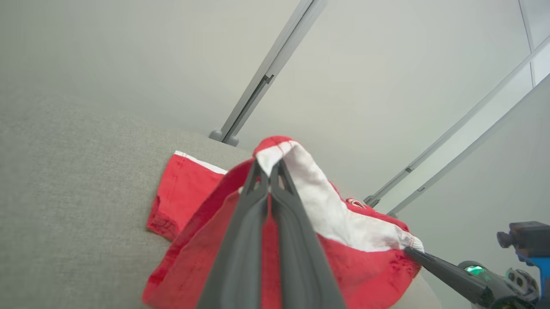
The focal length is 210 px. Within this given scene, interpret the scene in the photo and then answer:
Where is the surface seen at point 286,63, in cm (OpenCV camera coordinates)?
(3.7, -26.7, 67.7)

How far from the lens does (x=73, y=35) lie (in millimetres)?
482

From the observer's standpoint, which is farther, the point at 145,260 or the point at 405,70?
the point at 405,70

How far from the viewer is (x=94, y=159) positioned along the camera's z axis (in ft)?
0.809

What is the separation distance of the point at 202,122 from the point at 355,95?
1.932ft

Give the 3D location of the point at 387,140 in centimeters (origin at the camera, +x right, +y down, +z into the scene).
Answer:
(56.2, -2.8, 105.0)

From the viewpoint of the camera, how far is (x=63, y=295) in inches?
5.66

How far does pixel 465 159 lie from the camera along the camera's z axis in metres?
1.163

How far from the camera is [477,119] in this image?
3.593 feet

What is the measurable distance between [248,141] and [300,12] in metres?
0.465

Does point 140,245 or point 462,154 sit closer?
point 140,245

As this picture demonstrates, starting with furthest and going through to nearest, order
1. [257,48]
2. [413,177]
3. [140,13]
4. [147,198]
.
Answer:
[413,177] → [257,48] → [140,13] → [147,198]

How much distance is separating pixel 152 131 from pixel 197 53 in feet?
1.079

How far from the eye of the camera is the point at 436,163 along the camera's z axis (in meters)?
1.198

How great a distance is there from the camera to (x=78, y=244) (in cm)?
17.3

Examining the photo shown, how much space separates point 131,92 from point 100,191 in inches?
19.09

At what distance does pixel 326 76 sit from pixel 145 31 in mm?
557

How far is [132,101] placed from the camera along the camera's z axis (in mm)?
611

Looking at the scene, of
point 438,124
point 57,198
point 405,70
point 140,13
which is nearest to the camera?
point 57,198

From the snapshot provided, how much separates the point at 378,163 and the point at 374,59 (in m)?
0.605

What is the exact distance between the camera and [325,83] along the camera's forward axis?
2.492ft

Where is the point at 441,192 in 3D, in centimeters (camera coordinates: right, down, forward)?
(99.4, 27.4, 123.9)
